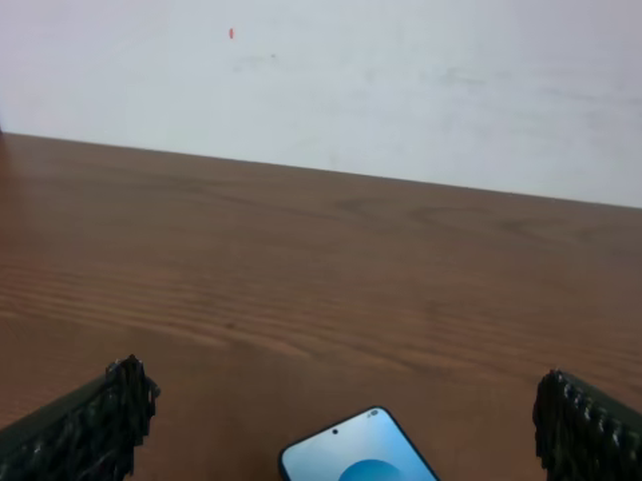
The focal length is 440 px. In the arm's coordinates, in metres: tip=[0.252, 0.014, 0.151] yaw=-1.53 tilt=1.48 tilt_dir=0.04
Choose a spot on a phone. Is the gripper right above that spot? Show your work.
Phone: at (361, 449)
Spot straight below the gripper: below the picture
Gap right in the picture: about 0.026 m
Gap up in the picture: about 0.088 m
Picture right, in the arm's axes = (cos(yaw), sin(yaw)) = (cos(-1.53), sin(-1.53)) = (0.041, -0.999)
Picture up, in the arm's axes = (-sin(yaw), cos(yaw)) = (0.999, 0.041)
Move = gap right * picture right + gap up * picture up = 0.026 * (0.041, -0.999) + 0.088 * (0.999, 0.041) = (0.089, -0.022) m
Target = tip + move = (0.252, 0.014) + (0.089, -0.022) = (0.341, -0.008) m
Length of the move = sqrt(0.089^2 + (-0.022)^2) = 0.092 m
Lined up (within 0.02 m)? 0.092 >= 0.02, so no
